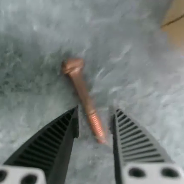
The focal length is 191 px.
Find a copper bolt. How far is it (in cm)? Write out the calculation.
Location: (82, 94)
Edge pixels: (70, 57), (93, 133)
Apparent size = sqrt((93 - 70)^2 + (133 - 57)^2) = 79 px
Physical size ≈ 6.4 cm
Distance = focal length * physical size / apparent size = 191 * 6.4 / 79 = 15.5 cm
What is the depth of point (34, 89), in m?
0.143
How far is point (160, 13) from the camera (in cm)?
19.3
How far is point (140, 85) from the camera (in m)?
0.175
